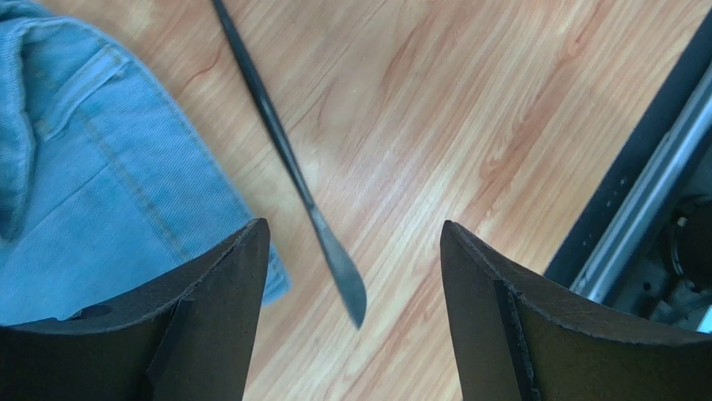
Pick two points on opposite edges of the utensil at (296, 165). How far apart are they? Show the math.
True size ≈ 19.5 cm
Edge pixels: (229, 14), (364, 316)
Size in the image = √((364 - 229)² + (316 - 14)²) = 331 px
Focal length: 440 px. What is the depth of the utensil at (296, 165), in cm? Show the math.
Depth = focal length · true size / size in the image = 440 · 19.5 / 331 = 25.9 cm
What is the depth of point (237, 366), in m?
0.111
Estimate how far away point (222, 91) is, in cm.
25.0
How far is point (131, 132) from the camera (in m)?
0.213
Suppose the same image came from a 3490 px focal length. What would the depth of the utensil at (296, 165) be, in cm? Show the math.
Depth = focal length · true size / size in the image = 3490 · 19.5 / 331 = 205.6 cm
